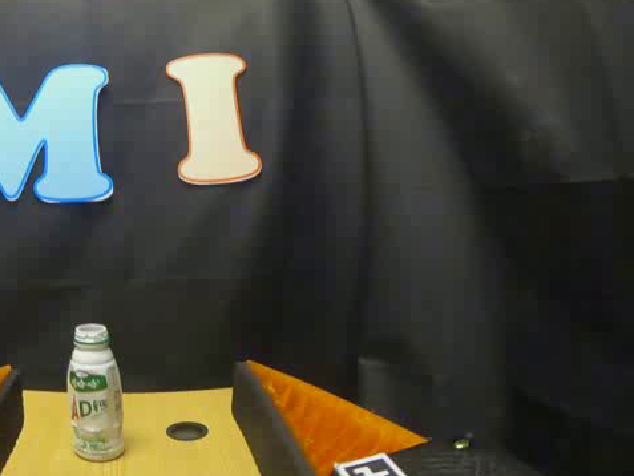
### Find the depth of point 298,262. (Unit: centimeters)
About 87.6cm from the camera.

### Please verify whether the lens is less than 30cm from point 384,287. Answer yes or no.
no

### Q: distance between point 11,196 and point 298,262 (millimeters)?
About 574mm.

